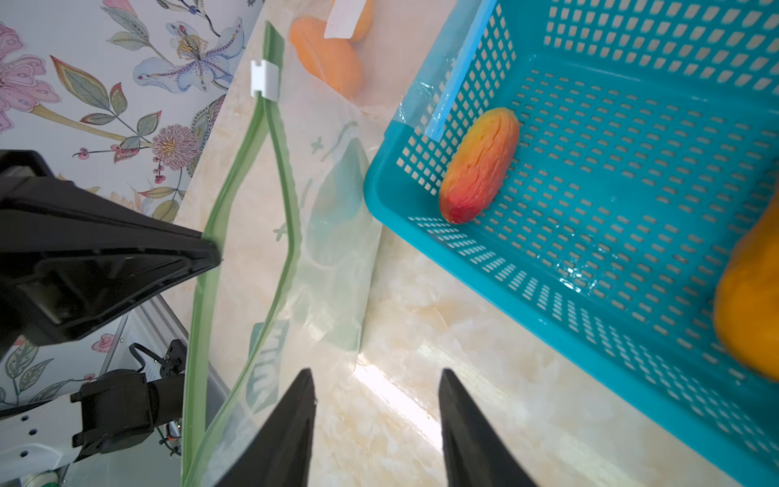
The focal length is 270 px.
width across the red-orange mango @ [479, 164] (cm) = 5.1
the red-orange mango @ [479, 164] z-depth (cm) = 25.3
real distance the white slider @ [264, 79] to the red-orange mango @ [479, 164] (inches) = 7.5
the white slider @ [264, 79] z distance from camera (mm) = 133
